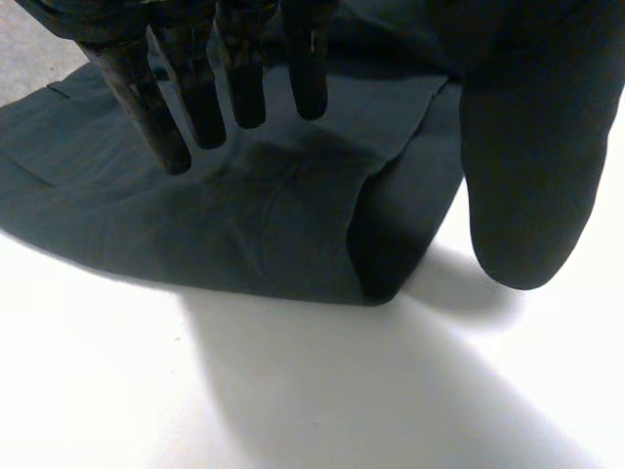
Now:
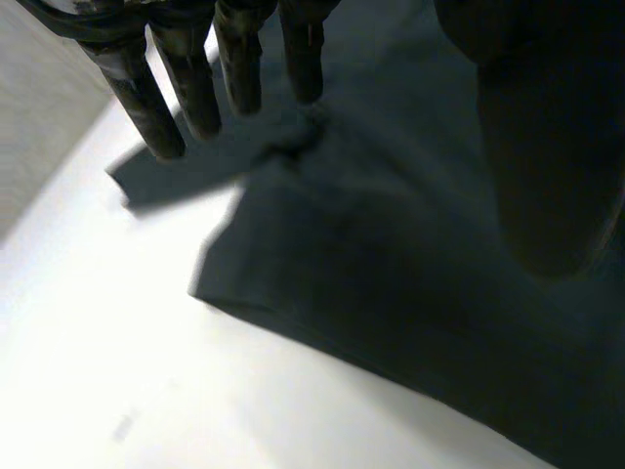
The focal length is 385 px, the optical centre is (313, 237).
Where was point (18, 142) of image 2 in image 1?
[31, 57]
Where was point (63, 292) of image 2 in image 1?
out of view
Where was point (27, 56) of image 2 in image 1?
out of view
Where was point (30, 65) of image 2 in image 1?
out of view
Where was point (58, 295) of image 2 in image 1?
out of view
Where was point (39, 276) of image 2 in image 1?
out of view
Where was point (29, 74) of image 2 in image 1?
out of view
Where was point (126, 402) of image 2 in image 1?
out of view
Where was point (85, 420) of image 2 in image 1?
out of view
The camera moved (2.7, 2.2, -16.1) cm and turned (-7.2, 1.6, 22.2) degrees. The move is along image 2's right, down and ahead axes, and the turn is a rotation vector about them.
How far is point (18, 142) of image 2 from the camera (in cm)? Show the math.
Match in image 1: (31, 57)
Lens distortion: small
Corrected for the turn = (31, 57) rotated by (7.2, -1.6, -22.2) degrees = (-61, 126)
Disparity in x = -61 − 18 = -79 px
Pixels from centre = -61 − 313 = -374 px
Depth = (focal length × move right − pixels from centre × move ahead) ÷ disparity = (385 × 2.7 − (-374) × (-16.1)) ÷ (-79) = (1039.5 − 6021.4) ÷ (-79) = -4981.9 ÷ (-79) = 63.1 cm
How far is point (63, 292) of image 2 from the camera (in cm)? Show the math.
Match in image 1: out of view, so can't triangulate
Depth ≈ 45.7 cm
